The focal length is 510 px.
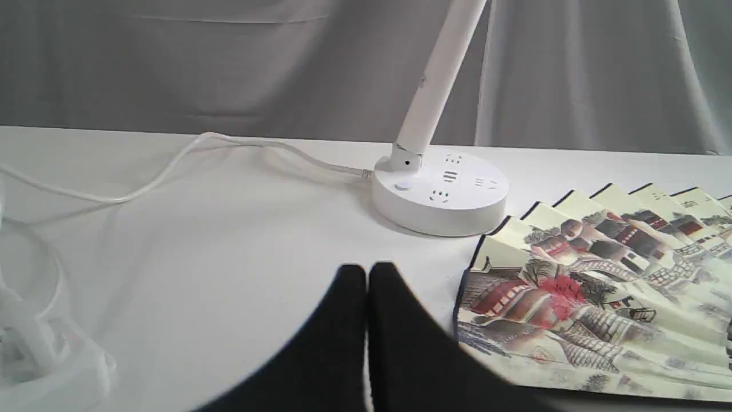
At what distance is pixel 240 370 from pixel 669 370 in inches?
11.77

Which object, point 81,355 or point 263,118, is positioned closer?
point 81,355

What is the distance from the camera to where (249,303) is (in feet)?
1.321

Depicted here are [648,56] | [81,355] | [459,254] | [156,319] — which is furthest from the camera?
[648,56]

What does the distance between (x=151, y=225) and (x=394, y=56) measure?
3.103ft

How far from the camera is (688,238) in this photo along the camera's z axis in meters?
0.523

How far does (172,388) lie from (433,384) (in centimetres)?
31.0

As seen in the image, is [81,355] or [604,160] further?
[604,160]

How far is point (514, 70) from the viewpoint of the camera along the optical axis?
4.351ft

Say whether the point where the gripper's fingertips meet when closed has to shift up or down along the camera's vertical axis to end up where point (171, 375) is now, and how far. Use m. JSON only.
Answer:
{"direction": "down", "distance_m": 0.100}

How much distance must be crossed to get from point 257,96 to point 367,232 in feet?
3.196

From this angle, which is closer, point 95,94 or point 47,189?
point 47,189

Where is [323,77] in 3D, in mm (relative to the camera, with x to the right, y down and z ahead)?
(-97, -260, 1362)

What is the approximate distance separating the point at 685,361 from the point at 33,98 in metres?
1.623

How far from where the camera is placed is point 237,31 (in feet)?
4.389

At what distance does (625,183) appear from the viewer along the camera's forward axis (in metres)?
0.633

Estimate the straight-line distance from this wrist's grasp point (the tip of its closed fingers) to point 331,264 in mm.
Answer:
337

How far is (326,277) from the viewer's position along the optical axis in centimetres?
43.7

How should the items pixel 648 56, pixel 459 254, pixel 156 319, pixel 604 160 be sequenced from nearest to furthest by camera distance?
1. pixel 156 319
2. pixel 459 254
3. pixel 604 160
4. pixel 648 56

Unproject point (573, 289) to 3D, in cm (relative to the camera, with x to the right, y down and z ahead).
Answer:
(18.0, 9.6, 43.9)

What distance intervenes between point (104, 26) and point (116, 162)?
933 mm

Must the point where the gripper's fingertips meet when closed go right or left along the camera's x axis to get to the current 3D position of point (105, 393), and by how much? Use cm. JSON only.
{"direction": "left", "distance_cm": 15.9}

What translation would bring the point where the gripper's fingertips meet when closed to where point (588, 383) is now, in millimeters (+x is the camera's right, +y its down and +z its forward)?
(154, 111, 232)

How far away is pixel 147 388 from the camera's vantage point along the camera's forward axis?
328 millimetres

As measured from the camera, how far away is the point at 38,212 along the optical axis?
1.629 ft

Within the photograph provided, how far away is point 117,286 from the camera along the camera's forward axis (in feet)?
1.345

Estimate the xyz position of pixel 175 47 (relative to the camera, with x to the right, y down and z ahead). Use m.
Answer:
(-0.484, -0.337, 1.362)
